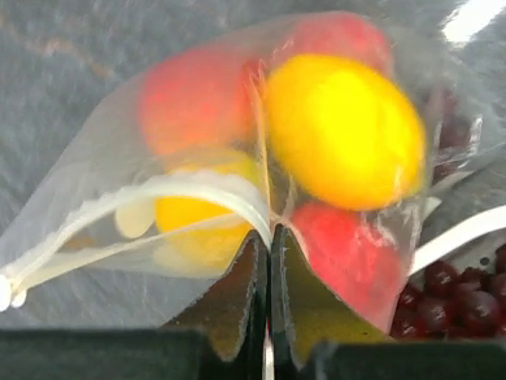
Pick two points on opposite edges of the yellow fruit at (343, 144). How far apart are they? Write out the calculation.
Real span ≈ 6.8 cm
Endpoints: (338, 207), (350, 59)
Span in the image = √((350 - 338)² + (207 - 59)²) = 148 px
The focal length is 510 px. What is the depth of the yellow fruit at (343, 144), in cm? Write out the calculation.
Distance = focal length × real span / span in the image = 510 × 6.8 / 148 = 23.4 cm
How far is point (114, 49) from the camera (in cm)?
44.6
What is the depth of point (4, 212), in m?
0.535
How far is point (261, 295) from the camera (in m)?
0.095
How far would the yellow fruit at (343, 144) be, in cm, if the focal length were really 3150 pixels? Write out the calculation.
Distance = focal length × real span / span in the image = 3150 × 6.8 / 148 = 144.7 cm
